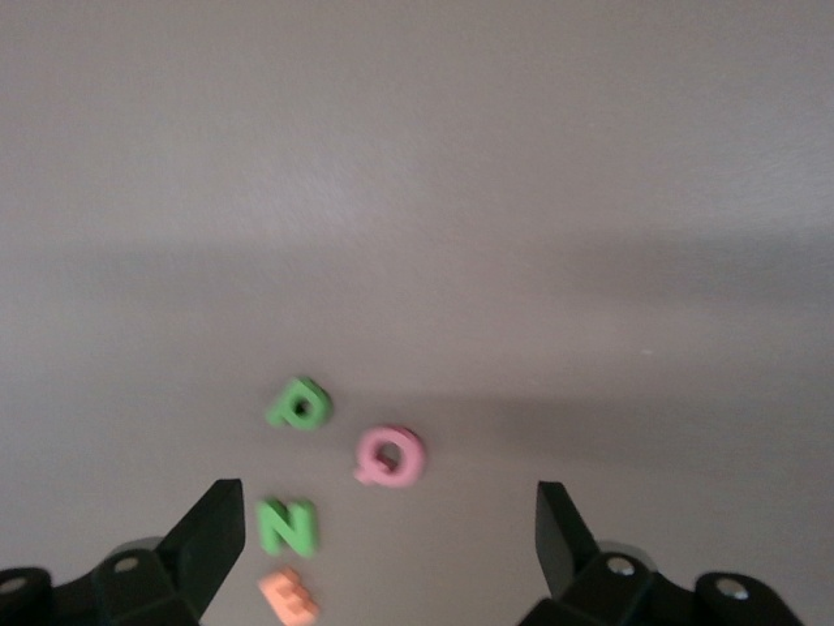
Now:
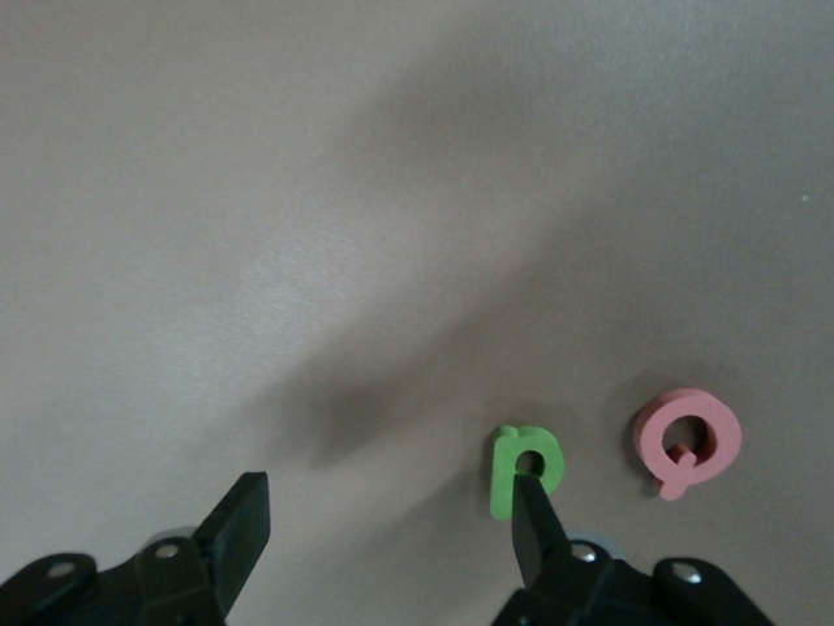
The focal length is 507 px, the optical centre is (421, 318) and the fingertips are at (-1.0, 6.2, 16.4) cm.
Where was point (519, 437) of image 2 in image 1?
[304, 387]
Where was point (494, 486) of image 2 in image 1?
[275, 403]
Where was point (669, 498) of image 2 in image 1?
[358, 479]
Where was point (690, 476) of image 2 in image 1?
[376, 476]
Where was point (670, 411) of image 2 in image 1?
[389, 434]
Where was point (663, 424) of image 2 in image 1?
[383, 440]
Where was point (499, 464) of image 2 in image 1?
[285, 393]
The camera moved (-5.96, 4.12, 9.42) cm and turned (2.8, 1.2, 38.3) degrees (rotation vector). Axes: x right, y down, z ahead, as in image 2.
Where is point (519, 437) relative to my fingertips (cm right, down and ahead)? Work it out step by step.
Match in image 1: (304, 387)
Lens distortion: small
Without the rotation = (304, 387) rotated by (-2.8, -1.2, -38.3) degrees = (369, 473)
Disparity in x = 369 - 519 = -150 px
Pixels from centre = 369 - 421 = -52 px
Depth = (focal length * move right - pixels from centre * move ahead) / disparity = (507 * (-5.96) - (-52) * 9.42) / (-150) = (-3021.72 - (-489.84)) / (-150) = -2531.88 / (-150) = 16.9 cm
Right of the camera = (x - centre x) * depth / focal length = (519 - 421) * 16.9 / 507 = 3.3 cm
Down from the camera = (y - centre y) * depth / focal length = (437 - 318) * 16.9 / 507 = 4.0 cm
From the fingertips = (right, down, depth) - fingertips = (3.3, 4.0, 16.9) - (-1.0, 6.2, 16.4) = (4.3, -2.2, 0.5) cm
Is that point where the fingertips would close? no
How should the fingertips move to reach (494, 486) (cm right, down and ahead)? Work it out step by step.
Match in image 1: (275, 403)
Lens distortion: small
Without the rotation = (275, 403) rotated by (-2.8, -1.2, -38.3) degrees = (356, 505)
Disparity in x = 356 - 494 = -138 px
Pixels from centre = 356 - 421 = -65 px
Depth = (focal length * move right - pixels from centre * move ahead) / disparity = (507 * (-5.96) - (-65) * 9.42) / (-138) = (-3021.72 - (-612.3)) / (-138) = -2409.42 / (-138) = 17.5 cm
Right of the camera = (x - centre x) * depth / focal length = (494 - 421) * 17.5 / 507 = 2.5 cm
Down from the camera = (y - centre y) * depth / focal length = (486 - 318) * 17.5 / 507 = 5.8 cm
From the fingertips = (right, down, depth) - fingertips = (2.5, 5.8, 17.5) - (-1.0, 6.2, 16.4) = (3.5, -0.4, 1.1) cm
Is that point where the fingertips would close? maybe
